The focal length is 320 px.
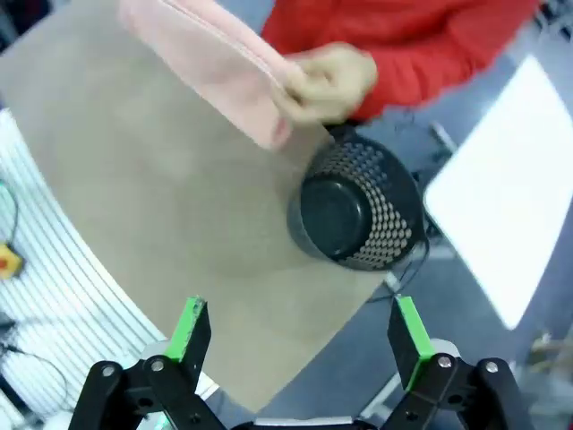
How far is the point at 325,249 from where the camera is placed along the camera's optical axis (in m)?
0.73

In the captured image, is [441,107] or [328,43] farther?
[441,107]

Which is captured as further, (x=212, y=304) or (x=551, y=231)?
(x=551, y=231)

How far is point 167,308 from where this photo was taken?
64.0 centimetres

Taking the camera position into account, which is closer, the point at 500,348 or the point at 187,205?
the point at 187,205

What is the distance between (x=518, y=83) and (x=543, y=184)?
45.3 centimetres

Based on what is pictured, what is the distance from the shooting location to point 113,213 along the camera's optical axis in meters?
0.64

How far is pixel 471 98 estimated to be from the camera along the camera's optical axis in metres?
2.12

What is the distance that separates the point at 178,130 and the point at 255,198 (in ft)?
0.78

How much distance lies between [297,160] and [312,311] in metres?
0.35

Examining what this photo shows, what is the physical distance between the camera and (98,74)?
0.65m

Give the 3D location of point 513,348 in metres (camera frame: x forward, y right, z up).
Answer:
(1.896, 1.712, -0.960)

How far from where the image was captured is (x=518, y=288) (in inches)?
35.60

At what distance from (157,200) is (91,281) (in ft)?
1.03

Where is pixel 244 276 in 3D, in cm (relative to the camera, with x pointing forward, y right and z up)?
(68.9, -9.1, -11.9)

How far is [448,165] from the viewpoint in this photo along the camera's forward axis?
874 mm

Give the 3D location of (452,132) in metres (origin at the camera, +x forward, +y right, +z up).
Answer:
(2.020, 1.163, 0.626)

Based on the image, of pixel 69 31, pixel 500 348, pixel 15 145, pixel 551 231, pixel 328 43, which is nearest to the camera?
pixel 328 43

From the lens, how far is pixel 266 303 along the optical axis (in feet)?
2.27

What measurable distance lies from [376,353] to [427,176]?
0.99 m

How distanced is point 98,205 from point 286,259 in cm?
44.0

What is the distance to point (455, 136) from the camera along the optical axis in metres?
2.02

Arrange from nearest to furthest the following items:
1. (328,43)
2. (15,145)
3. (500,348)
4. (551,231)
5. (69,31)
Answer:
1. (328,43)
2. (69,31)
3. (15,145)
4. (551,231)
5. (500,348)
